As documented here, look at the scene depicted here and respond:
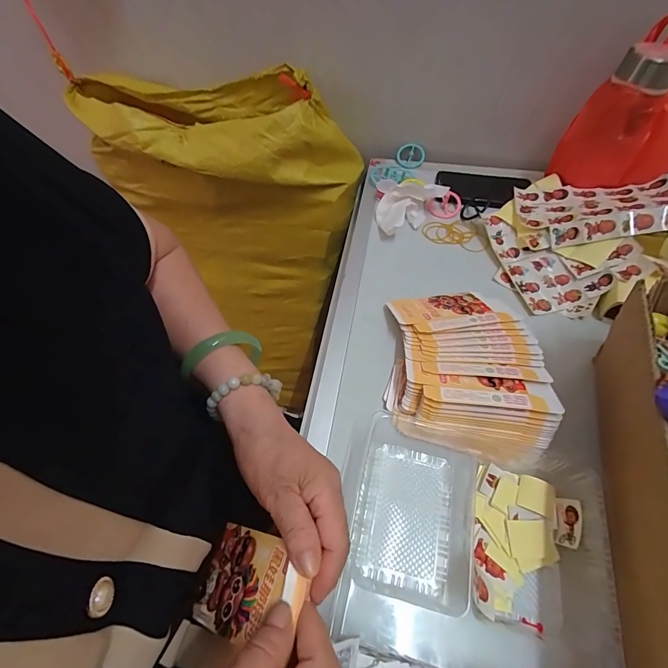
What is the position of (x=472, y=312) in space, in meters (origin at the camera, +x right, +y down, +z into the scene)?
(0.170, -0.026, 0.434)

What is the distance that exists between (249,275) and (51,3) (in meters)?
0.527

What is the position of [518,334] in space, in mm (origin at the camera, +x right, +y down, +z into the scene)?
(213, 1, 407)

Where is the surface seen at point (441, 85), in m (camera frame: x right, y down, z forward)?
(0.127, -0.291, 0.415)

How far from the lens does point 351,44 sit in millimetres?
449

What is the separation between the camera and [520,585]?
0.998 feet

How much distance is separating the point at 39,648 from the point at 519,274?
56.2 centimetres

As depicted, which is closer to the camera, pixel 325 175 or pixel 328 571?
pixel 328 571

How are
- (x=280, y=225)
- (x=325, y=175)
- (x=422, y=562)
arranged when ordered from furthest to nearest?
(x=280, y=225)
(x=325, y=175)
(x=422, y=562)

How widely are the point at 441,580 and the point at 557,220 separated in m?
0.476

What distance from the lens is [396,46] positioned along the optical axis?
376 millimetres

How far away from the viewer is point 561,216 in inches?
19.82

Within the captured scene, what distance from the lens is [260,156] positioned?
21.27 inches

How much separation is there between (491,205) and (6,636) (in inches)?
26.18

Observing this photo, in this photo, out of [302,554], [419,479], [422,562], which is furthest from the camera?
[419,479]

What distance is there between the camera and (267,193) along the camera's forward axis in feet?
2.026

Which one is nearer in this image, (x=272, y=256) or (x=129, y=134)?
(x=129, y=134)

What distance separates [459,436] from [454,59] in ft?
1.208

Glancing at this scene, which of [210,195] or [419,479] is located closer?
[419,479]

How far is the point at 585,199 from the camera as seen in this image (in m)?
0.512

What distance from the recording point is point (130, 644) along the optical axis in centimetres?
20.1

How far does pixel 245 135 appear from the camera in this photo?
53.6 centimetres

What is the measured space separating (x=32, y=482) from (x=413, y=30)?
43.0cm
